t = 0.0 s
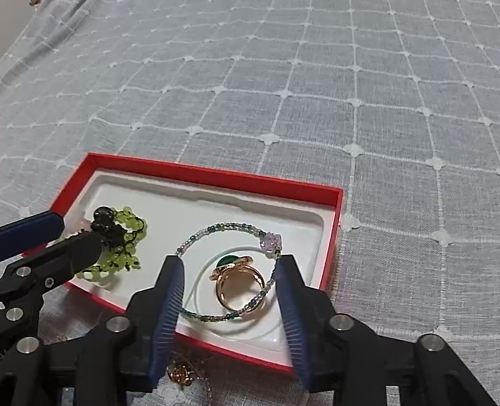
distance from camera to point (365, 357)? 66 millimetres.
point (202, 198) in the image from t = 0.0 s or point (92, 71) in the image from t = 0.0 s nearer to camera Point (202, 198) in the image from t = 0.0 s.
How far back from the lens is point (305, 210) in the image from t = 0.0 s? 174 millimetres.
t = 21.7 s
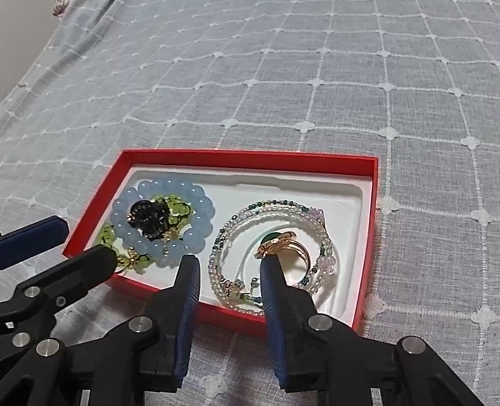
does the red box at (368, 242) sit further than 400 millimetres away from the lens No.
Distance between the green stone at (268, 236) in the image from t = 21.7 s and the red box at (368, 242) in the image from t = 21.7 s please 57 millimetres.
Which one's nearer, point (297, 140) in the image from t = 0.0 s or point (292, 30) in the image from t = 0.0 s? Point (297, 140) in the image from t = 0.0 s.
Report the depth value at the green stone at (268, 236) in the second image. 177 millimetres.
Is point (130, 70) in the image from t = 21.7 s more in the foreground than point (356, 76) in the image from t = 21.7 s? No.
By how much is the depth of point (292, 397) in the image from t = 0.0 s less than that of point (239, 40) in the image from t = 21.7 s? 265 millimetres.
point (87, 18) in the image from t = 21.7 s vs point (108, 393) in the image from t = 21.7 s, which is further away Point (87, 18) in the image from t = 21.7 s.
